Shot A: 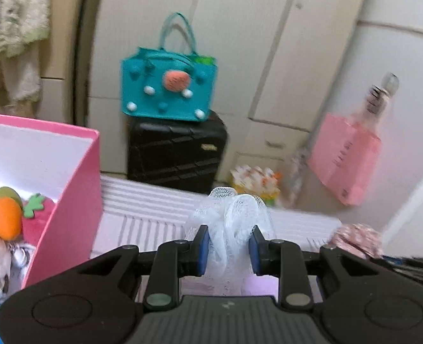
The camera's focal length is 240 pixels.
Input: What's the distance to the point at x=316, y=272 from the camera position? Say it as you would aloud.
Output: Nine centimetres.
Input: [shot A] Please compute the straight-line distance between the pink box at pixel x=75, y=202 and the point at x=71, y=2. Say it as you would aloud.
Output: One hundred centimetres.
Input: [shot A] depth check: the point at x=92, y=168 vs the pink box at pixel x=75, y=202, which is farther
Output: The point at x=92, y=168.
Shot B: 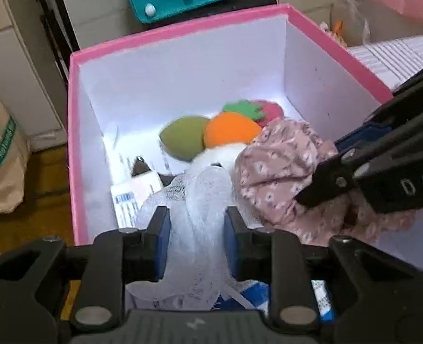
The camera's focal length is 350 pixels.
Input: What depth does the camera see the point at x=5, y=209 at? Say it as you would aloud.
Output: Eighty-nine centimetres.
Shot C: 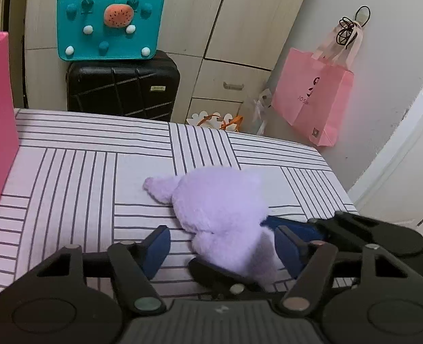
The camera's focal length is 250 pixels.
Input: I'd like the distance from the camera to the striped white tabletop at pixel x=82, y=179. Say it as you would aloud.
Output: Nineteen centimetres.
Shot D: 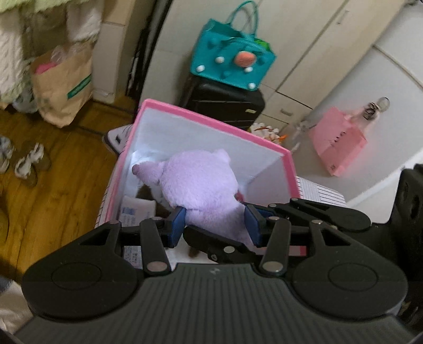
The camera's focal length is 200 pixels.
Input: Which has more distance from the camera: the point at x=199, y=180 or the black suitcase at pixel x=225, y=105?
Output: The black suitcase at pixel x=225, y=105.
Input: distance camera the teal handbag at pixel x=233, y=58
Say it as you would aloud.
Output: Sixty-five centimetres.
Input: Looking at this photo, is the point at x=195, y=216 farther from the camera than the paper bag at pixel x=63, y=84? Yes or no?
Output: No.
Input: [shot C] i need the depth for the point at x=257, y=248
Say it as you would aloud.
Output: Sixteen centimetres.
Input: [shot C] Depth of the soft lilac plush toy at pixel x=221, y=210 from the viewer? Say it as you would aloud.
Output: Seventeen centimetres.
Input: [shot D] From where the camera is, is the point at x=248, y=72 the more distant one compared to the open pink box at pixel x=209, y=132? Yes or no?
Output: Yes.
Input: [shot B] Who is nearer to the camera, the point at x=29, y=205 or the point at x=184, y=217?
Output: The point at x=184, y=217.
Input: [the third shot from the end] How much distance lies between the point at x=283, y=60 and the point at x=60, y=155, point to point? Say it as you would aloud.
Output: One hundred thirteen centimetres.
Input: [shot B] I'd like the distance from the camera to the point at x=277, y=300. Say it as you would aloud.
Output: Seven centimetres.
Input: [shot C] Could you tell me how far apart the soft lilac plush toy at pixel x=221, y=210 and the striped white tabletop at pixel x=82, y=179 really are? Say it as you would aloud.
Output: Twelve centimetres.
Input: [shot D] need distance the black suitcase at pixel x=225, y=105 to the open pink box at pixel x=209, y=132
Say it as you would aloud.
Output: Sixty centimetres.
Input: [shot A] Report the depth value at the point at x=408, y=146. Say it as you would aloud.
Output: Fifty-five centimetres.
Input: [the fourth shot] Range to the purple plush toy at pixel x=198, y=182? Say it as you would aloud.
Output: Sixteen centimetres.
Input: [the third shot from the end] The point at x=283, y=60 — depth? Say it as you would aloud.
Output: Thirty-three centimetres.
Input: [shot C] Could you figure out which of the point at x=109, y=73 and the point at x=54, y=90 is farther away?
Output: The point at x=54, y=90.
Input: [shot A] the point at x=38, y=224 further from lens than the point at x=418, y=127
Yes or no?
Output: No.
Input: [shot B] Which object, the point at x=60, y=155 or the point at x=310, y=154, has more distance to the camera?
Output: The point at x=60, y=155.
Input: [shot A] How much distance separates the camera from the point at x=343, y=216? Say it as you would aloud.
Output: Eighty-one centimetres.
